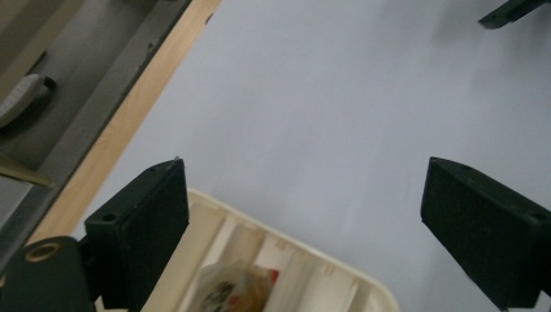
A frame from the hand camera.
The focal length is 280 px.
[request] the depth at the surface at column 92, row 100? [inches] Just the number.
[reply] 55.5
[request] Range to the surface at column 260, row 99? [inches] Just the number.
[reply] 14.2
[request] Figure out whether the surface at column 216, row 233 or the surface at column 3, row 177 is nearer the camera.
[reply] surface at column 216, row 233
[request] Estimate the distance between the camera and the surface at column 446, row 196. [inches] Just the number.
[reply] 3.3
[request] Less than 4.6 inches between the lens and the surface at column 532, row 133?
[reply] no
